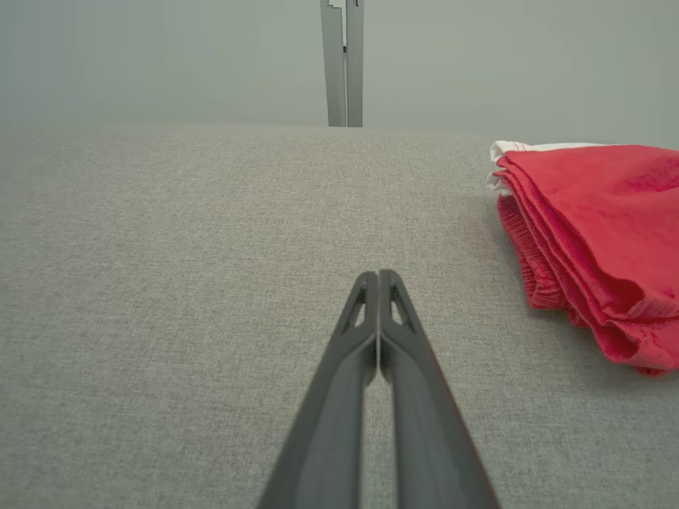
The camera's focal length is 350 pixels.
[request] Is the distance from the camera to point (395, 249) smaller than the distance from the camera to point (379, 96)? (yes/no)
[reply] yes
[request] Need depth of point (381, 87) from the camera. Roughly is fine.
[reply] 64 cm
[request] Which would the camera see as farther away: point (311, 21) or point (209, 305)?
[reply] point (311, 21)
